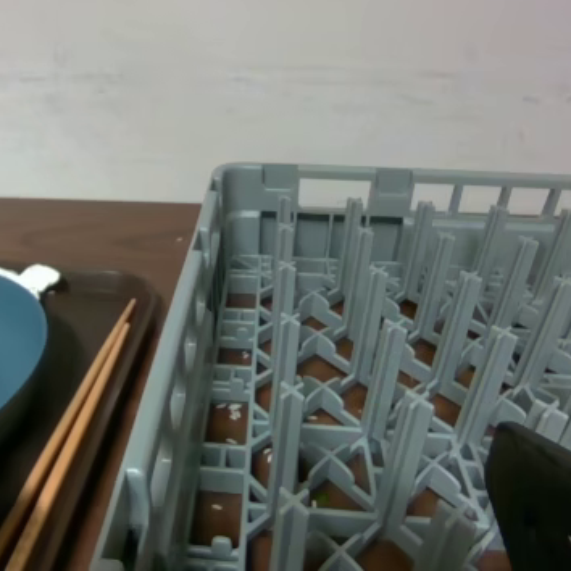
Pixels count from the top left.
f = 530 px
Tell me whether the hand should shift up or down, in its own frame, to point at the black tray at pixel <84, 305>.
down

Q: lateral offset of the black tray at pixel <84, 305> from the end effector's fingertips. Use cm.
left: 11.4

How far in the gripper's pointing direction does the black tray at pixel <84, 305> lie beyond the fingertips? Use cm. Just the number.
30.8

